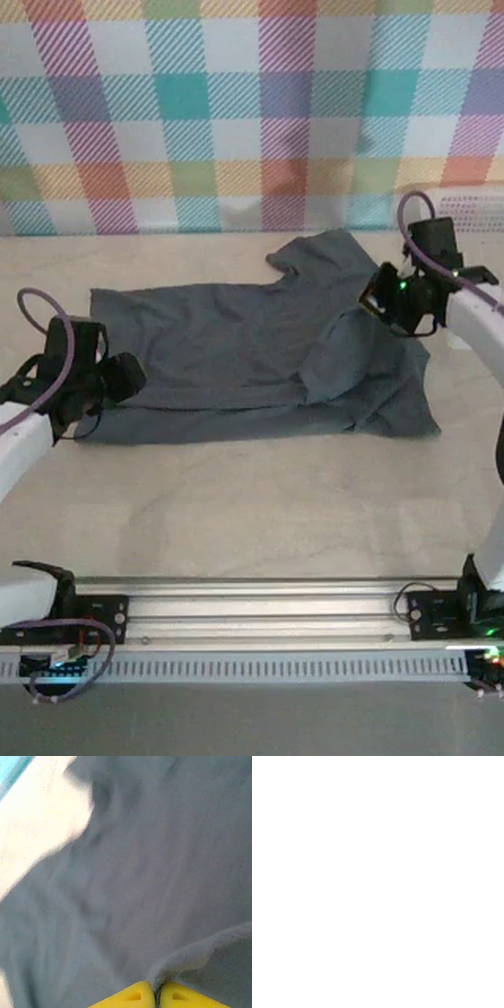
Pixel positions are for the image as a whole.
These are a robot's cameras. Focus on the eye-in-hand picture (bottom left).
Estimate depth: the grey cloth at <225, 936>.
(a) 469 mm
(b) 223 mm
b
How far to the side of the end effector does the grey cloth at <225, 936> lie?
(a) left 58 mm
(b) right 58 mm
b
